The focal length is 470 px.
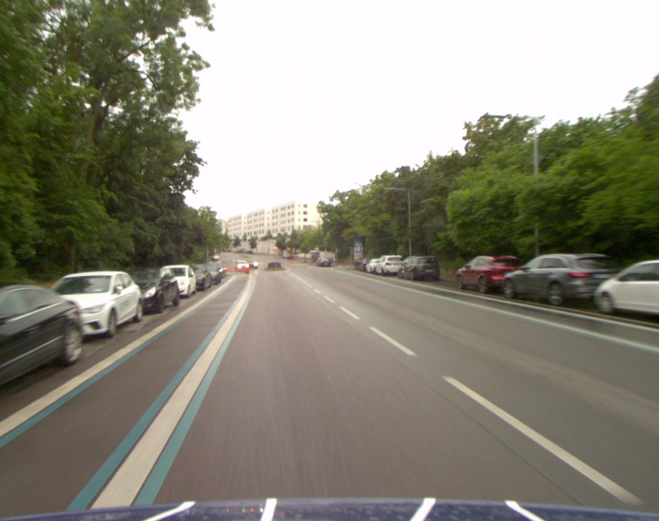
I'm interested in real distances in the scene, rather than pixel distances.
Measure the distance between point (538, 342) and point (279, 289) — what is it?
1709cm

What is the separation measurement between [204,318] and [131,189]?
984 inches

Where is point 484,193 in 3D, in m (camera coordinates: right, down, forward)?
(8.38, -3.70, 27.48)

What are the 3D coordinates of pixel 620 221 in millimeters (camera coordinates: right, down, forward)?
(11558, -1560, 20579)

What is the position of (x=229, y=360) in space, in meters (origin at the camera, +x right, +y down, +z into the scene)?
(-1.74, 1.70, 7.74)

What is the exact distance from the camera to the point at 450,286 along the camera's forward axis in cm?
2649

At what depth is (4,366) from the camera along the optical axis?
5.12 metres

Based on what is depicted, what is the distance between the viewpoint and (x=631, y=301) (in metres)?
12.5

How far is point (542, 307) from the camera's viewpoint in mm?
16227

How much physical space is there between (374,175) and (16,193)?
46389 millimetres

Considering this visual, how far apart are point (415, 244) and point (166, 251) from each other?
81.0ft

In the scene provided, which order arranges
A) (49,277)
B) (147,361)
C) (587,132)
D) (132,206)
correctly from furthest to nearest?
(132,206)
(587,132)
(49,277)
(147,361)

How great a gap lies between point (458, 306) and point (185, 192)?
35.4 m

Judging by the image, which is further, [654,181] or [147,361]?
[654,181]

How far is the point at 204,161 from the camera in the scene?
147 ft

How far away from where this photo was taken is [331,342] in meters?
9.24

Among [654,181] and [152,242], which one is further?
[152,242]

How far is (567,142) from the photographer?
24.5 m

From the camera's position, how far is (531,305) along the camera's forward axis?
665 inches

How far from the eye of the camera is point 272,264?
67563 mm

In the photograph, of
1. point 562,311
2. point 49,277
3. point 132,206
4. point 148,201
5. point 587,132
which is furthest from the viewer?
point 148,201

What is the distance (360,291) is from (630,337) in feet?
41.6
